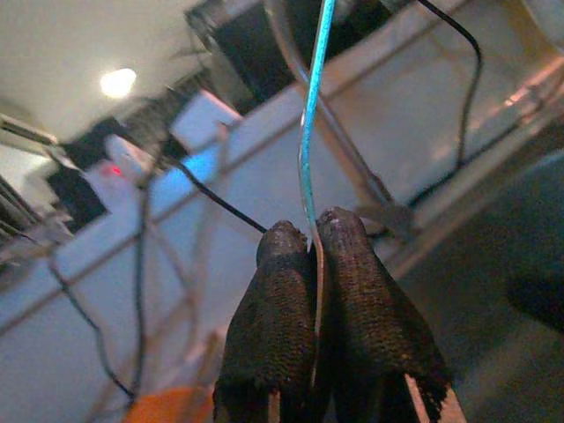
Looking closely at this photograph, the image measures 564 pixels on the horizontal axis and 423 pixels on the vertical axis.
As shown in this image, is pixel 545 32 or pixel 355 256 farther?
pixel 545 32

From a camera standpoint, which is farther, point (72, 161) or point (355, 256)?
point (72, 161)

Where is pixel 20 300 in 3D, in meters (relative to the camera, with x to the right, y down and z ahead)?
(-0.284, 0.090, 0.381)

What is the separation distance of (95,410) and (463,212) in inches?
19.38

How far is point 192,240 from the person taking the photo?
0.437 meters

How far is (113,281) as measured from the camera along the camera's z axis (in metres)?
0.411

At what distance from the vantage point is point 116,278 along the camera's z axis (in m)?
0.413

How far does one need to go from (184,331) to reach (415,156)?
39.3 cm

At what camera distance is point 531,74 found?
1.784 feet

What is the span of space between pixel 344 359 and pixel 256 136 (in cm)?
39.3

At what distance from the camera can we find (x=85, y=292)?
0.405 meters

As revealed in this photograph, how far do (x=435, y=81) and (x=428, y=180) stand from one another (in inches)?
5.55

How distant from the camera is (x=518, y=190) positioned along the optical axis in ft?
1.391

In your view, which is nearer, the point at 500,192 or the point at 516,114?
the point at 500,192

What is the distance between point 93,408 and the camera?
16.10 inches

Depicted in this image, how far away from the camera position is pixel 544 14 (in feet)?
1.476

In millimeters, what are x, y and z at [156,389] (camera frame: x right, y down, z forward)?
(-154, 208, 427)

